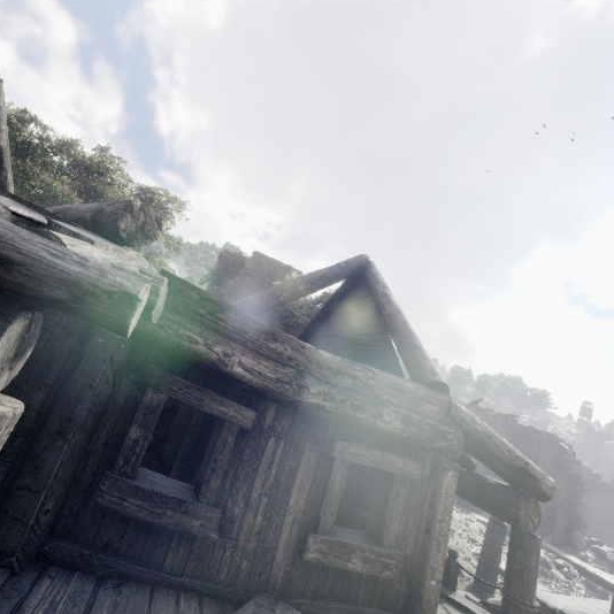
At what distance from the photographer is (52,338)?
3.83 metres

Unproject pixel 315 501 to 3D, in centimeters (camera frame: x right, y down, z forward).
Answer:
(11, 241, 448)

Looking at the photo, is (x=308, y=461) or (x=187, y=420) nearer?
(x=308, y=461)

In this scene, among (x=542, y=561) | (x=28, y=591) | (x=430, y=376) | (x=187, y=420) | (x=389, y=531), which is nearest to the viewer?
(x=28, y=591)

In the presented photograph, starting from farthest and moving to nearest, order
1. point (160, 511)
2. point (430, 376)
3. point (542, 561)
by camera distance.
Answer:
point (542, 561) > point (430, 376) > point (160, 511)

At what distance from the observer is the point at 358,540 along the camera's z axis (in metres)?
4.59

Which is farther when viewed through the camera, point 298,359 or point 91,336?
point 298,359

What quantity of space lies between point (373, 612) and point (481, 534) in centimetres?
1607

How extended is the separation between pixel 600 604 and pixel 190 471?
15.0 meters

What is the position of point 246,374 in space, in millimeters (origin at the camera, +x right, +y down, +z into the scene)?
(-710, 806, 4339)

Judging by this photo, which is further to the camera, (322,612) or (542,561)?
(542,561)

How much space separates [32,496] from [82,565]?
858mm

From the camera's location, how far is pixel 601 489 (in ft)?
102

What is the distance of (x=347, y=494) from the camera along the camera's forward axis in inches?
257

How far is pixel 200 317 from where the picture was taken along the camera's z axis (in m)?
4.35

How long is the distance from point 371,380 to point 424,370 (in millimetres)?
1034

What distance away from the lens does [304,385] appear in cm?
453

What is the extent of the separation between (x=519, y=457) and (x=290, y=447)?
3.74 meters

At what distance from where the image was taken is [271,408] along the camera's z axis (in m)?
4.50

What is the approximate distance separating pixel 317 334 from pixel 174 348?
24.5 ft

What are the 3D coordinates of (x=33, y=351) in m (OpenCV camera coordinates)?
(-2.77, 0.46, 3.76)

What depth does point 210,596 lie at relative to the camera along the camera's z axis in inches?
154

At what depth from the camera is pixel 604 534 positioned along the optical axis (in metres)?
29.5
